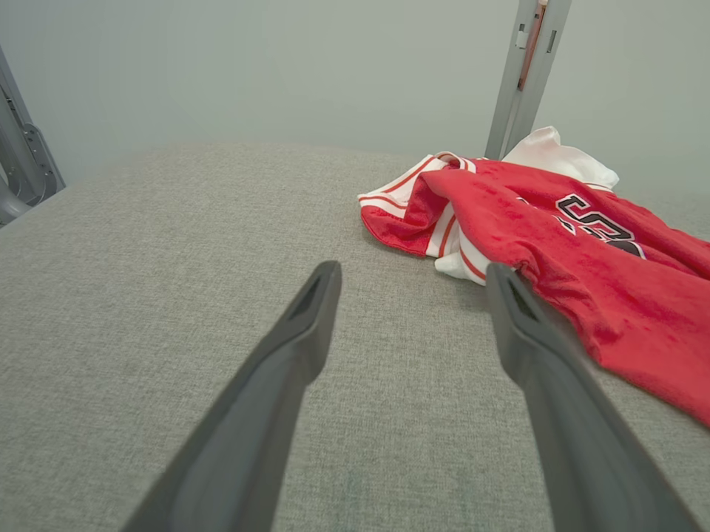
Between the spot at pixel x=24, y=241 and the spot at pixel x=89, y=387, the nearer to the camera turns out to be the spot at pixel x=89, y=387.
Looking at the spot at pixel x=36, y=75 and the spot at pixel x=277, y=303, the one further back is the spot at pixel x=36, y=75.
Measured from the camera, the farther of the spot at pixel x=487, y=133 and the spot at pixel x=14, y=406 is the spot at pixel x=487, y=133.
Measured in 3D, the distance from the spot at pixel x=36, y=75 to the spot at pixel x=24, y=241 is 71.6 cm.
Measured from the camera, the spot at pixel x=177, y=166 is 39.2 cm away.
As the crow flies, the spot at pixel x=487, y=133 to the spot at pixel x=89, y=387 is 71.9 cm.
